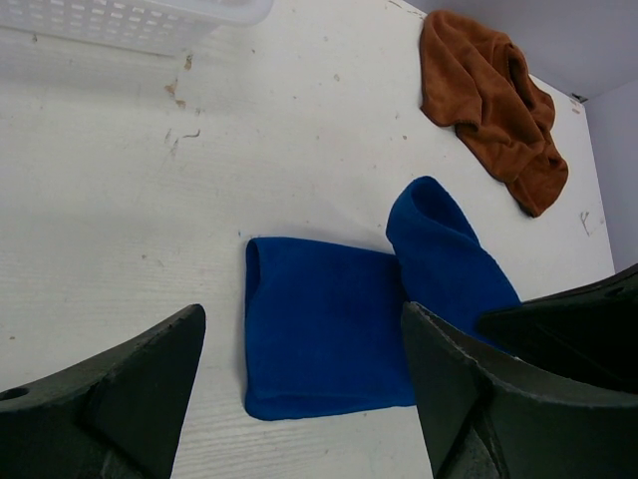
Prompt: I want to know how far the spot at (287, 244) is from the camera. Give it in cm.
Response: around 34.0 centimetres

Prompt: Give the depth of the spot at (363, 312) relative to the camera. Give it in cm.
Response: around 37.1 centimetres

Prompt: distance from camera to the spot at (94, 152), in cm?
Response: around 27.9 centimetres

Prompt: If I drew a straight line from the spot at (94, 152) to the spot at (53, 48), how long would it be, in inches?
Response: around 3.1 inches

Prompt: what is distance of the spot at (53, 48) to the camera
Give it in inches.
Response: around 10.9 inches

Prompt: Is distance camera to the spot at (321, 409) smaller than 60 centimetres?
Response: yes

